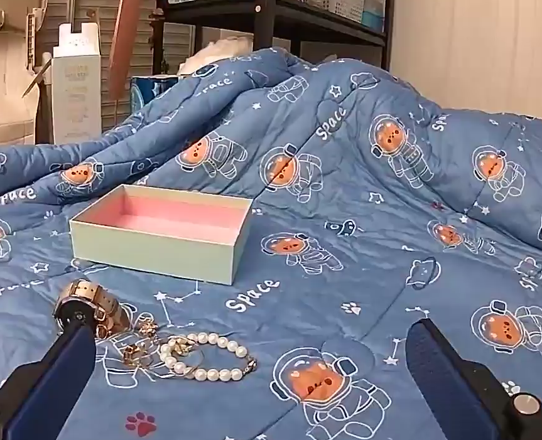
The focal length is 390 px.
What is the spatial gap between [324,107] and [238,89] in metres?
0.177

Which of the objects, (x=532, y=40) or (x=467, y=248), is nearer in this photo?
(x=467, y=248)

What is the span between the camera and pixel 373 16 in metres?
1.357

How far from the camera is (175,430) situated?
0.748 ft

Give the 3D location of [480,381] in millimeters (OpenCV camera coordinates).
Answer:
(51, 39, 77)

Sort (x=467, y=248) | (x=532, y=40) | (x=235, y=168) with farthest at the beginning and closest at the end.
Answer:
(x=532, y=40) > (x=235, y=168) > (x=467, y=248)

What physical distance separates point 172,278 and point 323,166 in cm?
33.1

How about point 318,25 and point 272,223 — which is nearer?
point 272,223

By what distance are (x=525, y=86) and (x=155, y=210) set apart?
1346 millimetres

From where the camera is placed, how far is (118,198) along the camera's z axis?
0.534 meters

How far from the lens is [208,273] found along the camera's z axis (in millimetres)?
413

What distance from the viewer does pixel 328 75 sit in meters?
0.657

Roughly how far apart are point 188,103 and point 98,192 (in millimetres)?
224

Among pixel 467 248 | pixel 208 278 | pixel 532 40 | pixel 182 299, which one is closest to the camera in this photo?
pixel 182 299

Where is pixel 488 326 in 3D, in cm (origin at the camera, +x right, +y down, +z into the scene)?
(23.9, 11.7, 36.3)

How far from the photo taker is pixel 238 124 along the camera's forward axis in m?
0.620

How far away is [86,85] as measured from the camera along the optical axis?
759 millimetres

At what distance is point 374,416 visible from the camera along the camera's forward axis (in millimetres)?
259

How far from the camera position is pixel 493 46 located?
117.6 centimetres

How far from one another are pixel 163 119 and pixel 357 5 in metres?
1.008

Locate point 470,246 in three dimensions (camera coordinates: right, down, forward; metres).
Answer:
(0.315, 0.044, 0.550)

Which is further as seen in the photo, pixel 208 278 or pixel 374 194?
pixel 374 194

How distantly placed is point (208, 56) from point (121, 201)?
0.625m
